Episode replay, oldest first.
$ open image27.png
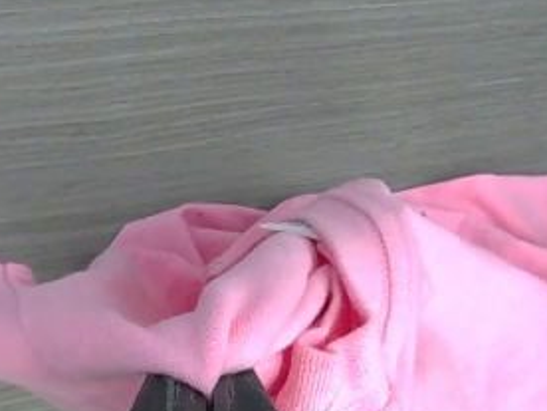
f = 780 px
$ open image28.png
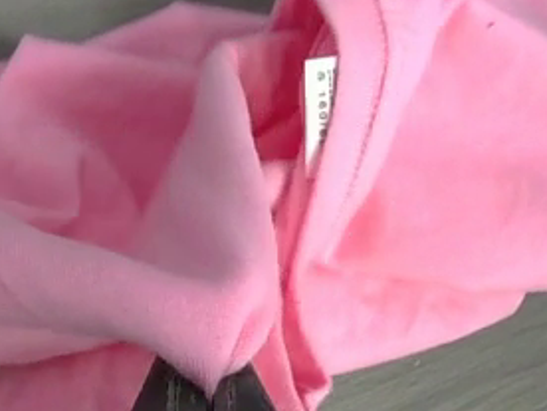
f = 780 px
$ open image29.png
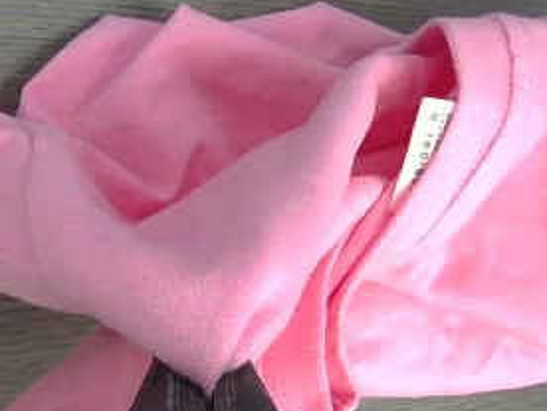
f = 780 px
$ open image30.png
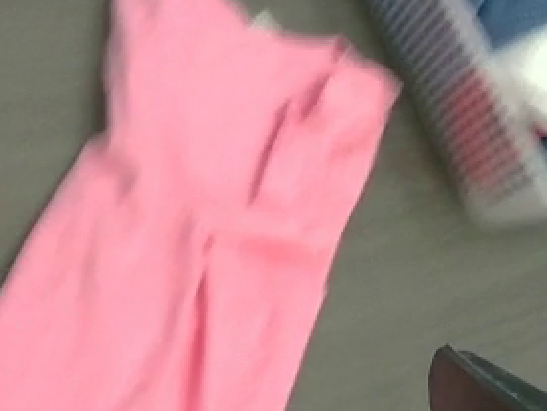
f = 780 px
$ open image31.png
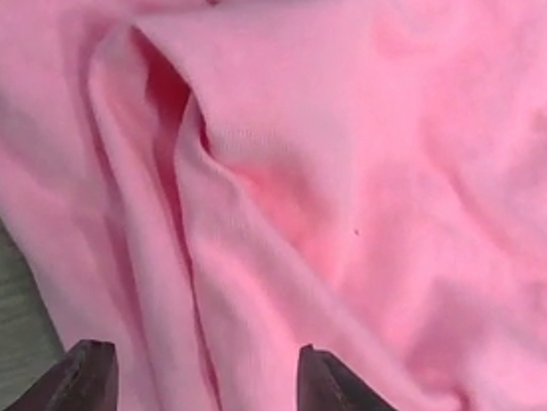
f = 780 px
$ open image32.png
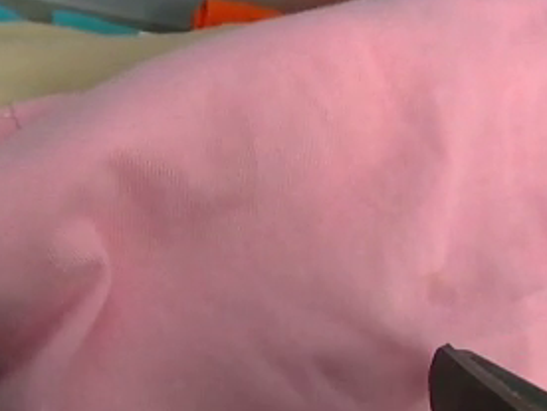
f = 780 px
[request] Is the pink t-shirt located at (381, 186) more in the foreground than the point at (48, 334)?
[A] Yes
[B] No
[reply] B
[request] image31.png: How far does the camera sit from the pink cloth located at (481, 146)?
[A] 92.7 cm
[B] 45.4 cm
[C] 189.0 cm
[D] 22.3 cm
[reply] D
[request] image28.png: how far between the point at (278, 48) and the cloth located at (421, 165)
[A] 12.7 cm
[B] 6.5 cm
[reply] B
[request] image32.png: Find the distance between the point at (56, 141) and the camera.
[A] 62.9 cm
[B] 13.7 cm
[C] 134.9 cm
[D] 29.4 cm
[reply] B
